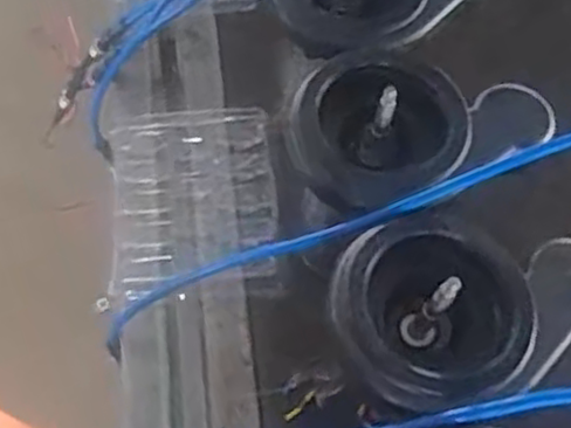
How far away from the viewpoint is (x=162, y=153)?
0.686 meters

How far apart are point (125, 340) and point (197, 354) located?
2.23 inches

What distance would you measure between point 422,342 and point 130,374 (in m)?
0.247

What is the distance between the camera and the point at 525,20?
33.07 inches

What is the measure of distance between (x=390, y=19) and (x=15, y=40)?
1.872 m

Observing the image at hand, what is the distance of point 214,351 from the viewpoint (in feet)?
2.070

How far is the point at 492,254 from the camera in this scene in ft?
1.572

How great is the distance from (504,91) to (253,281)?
9.57 inches

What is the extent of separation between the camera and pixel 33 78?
87.13 inches

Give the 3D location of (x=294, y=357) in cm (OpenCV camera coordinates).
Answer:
(0.7, 11.0, 62.8)

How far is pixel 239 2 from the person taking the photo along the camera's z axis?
77.4cm

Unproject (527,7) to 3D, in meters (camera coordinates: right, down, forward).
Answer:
(0.253, -0.216, 0.846)

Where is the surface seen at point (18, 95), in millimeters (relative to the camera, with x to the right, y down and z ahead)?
(-750, -333, 2239)

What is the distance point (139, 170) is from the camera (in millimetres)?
681

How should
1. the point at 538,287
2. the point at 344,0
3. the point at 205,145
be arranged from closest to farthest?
the point at 538,287
the point at 344,0
the point at 205,145

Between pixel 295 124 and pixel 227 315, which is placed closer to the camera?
pixel 295 124

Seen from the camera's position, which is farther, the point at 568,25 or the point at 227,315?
the point at 568,25

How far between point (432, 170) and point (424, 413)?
152 mm

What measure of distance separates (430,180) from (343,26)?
0.454 ft

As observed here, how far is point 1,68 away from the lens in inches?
88.43

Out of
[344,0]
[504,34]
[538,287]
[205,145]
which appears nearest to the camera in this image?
[538,287]

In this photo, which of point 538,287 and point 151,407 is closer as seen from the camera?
point 538,287

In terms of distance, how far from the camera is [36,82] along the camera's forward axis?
7.244 feet
